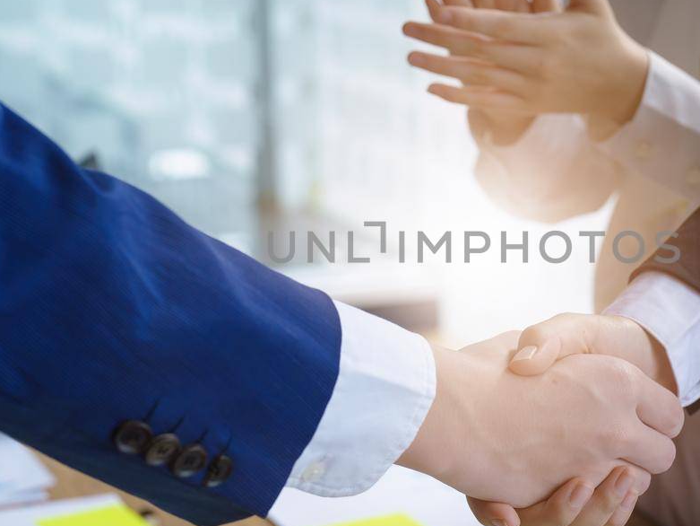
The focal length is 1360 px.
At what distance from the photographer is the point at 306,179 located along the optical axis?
3529 millimetres

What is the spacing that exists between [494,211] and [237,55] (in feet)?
2.58

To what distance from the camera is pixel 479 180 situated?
1.65 m

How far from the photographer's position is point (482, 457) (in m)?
1.02

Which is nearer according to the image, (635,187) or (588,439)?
(588,439)

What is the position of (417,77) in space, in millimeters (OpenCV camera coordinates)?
(174, -479, 3503)

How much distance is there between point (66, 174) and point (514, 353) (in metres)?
0.44

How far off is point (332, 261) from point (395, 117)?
45 centimetres

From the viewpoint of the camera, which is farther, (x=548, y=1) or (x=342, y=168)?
(x=342, y=168)

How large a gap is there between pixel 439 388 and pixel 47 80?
7.99 feet

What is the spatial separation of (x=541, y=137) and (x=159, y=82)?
1985mm

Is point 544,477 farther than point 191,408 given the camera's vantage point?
Yes

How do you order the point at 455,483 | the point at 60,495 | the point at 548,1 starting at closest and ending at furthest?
the point at 455,483 < the point at 548,1 < the point at 60,495

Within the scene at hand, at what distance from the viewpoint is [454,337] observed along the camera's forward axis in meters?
2.70

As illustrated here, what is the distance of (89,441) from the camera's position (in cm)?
81

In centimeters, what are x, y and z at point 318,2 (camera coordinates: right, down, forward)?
(-8, -66, 346)

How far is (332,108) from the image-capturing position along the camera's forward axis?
138 inches

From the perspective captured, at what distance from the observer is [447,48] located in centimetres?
130

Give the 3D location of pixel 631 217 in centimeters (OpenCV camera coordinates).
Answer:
(32, -5, 154)

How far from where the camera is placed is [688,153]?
1.32 metres

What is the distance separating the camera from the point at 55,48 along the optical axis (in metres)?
3.24

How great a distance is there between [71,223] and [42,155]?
5 centimetres

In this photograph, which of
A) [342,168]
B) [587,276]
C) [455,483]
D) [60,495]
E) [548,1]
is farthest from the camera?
[342,168]
